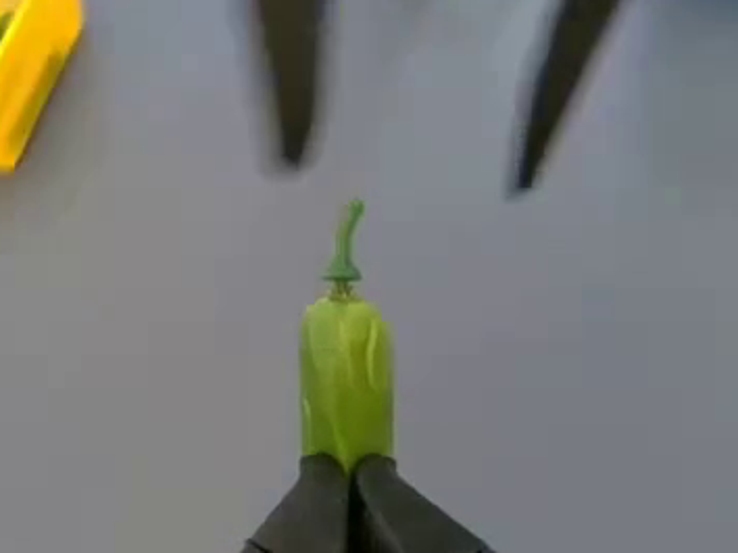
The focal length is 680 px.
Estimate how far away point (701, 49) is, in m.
0.346
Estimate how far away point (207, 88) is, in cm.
38.6
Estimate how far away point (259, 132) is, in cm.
36.6
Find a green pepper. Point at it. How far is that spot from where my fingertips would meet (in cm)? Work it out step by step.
Where the fingertips would meet: pixel (350, 488), depth ≈ 11.0 cm
Green pepper: pixel (345, 330), depth ≈ 10.8 cm
Forward = object depth - fingertip depth = 10.8 - 11.0 = -0.2 cm
Right of the fingertips ≈ -0.1 cm
Down from the fingertips ≈ -2.5 cm
Distance = √(forward² + right² + down²) = √((-0.2)² + (-0.1)² + (-2.5)²) = 2.5 cm
